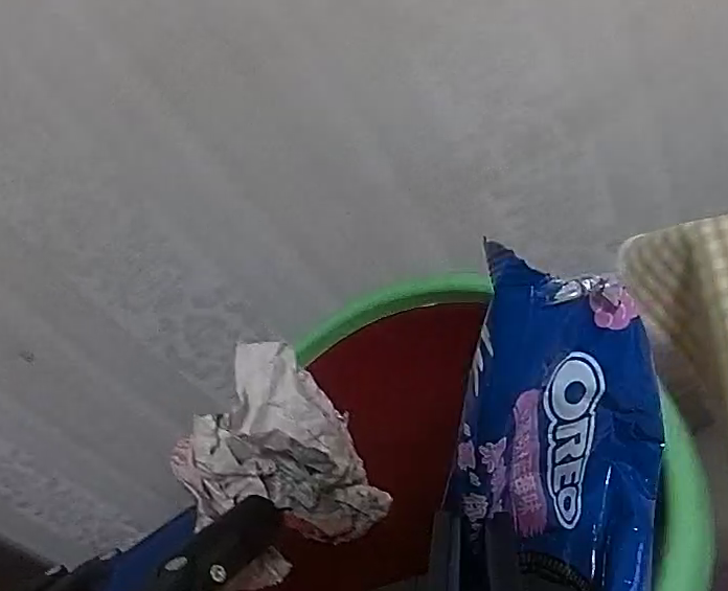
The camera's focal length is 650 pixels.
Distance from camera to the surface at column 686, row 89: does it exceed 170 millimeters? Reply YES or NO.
YES.
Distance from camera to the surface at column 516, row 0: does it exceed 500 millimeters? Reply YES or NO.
NO.
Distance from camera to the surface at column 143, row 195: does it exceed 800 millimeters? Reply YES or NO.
NO.
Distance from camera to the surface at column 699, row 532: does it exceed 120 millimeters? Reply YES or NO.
YES.
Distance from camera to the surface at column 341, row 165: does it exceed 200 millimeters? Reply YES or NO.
YES.
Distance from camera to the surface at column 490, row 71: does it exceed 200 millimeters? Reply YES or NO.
YES.
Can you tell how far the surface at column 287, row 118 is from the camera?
That's 375 millimeters.
